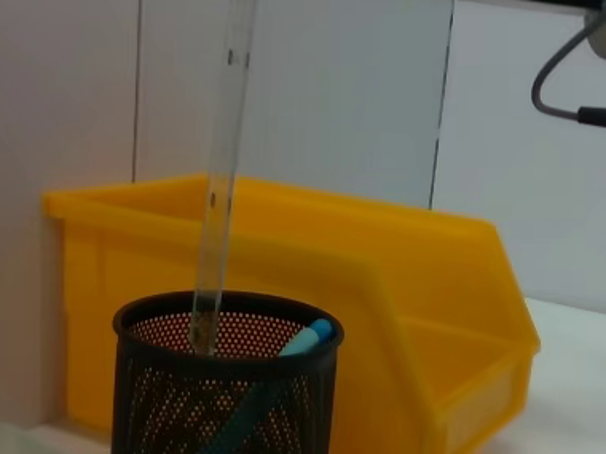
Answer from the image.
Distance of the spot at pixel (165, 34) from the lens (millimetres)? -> 539
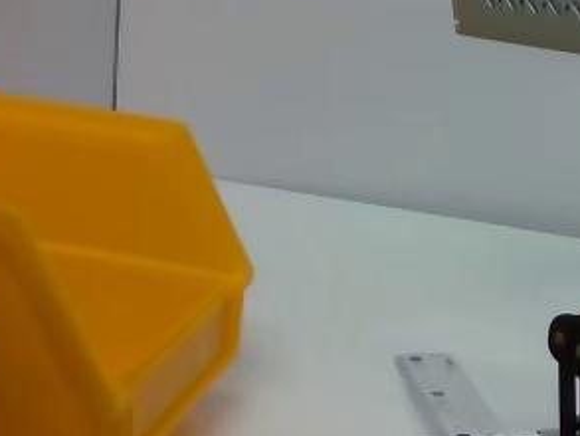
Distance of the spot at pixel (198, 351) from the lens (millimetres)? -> 471
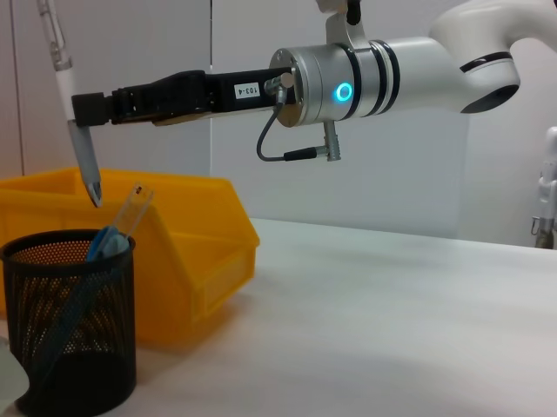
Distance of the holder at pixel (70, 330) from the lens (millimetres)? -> 324
